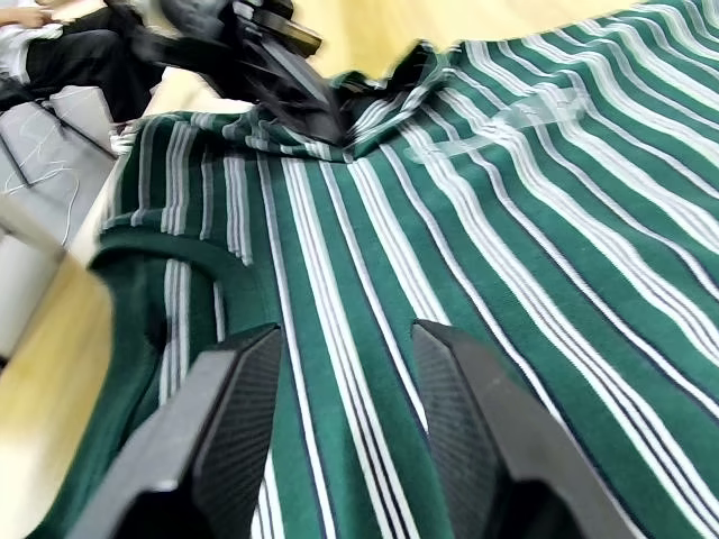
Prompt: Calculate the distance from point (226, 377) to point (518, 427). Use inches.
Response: 2.2 inches

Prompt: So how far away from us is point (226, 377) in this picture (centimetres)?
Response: 6.8 centimetres

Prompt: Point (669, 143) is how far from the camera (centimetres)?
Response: 17.4 centimetres

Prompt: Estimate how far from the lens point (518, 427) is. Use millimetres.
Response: 58 millimetres

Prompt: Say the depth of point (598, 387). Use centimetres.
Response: 10.8 centimetres

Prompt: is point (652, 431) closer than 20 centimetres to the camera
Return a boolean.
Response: true

